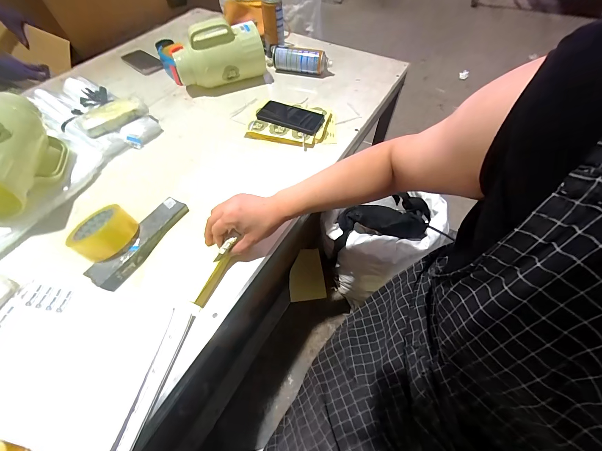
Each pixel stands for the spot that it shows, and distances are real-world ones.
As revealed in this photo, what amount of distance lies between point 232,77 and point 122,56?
0.498 m

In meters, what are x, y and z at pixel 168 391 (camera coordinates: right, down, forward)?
(-0.195, 0.245, 0.380)

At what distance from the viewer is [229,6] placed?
101.3 cm

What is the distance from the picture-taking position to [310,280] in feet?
3.066

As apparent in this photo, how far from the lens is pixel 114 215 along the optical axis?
46.0cm

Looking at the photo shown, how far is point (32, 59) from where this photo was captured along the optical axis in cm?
111.9

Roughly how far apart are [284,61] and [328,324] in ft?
2.942

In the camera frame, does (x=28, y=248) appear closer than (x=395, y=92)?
Yes

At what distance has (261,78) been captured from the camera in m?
0.848

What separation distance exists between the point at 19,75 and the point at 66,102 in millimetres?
622

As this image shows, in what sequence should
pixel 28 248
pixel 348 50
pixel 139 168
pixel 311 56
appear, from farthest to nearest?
pixel 348 50 → pixel 311 56 → pixel 139 168 → pixel 28 248

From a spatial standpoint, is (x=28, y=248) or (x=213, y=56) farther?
(x=213, y=56)

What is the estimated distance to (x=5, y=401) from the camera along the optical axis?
0.360m

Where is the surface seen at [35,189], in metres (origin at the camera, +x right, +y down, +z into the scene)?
(-0.529, -0.071, 0.516)

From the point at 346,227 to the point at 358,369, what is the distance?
371mm

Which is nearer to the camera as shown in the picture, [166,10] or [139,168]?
[139,168]

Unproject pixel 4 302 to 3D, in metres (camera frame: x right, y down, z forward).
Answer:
(-0.498, 0.129, 0.436)

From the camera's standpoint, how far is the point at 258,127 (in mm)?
677

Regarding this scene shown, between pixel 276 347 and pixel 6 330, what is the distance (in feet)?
2.007

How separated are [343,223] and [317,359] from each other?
1.183 feet

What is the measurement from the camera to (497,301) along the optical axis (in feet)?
0.680

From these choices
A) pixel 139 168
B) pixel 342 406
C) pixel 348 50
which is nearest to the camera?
pixel 342 406

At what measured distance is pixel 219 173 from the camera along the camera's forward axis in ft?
2.334
